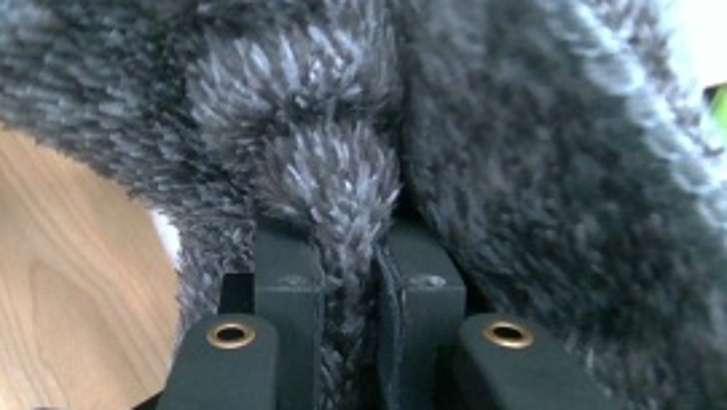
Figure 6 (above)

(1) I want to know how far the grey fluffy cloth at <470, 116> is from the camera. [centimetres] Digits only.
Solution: 8.5
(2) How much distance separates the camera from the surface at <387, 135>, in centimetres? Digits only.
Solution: 9.1
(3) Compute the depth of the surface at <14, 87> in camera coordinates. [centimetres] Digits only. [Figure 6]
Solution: 7.6
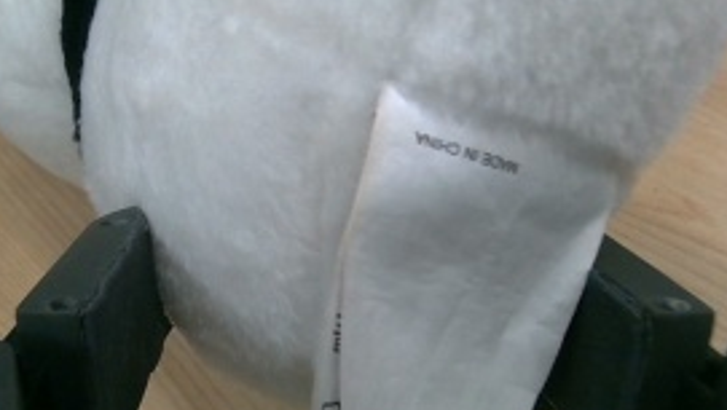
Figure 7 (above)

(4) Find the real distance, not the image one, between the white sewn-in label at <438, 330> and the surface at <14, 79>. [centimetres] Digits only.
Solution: 13.0
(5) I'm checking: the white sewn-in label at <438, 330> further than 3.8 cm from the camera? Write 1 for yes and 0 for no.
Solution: 1
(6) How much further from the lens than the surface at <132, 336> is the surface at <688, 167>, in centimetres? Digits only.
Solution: 15.1
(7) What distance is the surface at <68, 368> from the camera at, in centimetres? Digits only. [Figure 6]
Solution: 17.0
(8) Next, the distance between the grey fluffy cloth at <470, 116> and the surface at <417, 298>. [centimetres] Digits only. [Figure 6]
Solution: 2.7
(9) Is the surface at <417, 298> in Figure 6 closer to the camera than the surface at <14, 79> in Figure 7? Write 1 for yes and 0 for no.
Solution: 1
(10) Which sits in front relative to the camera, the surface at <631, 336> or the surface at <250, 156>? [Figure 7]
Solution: surface at <631, 336>
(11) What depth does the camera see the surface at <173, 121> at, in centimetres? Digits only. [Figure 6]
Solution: 8.6
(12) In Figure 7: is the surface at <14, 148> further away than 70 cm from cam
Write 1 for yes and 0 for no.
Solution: 0
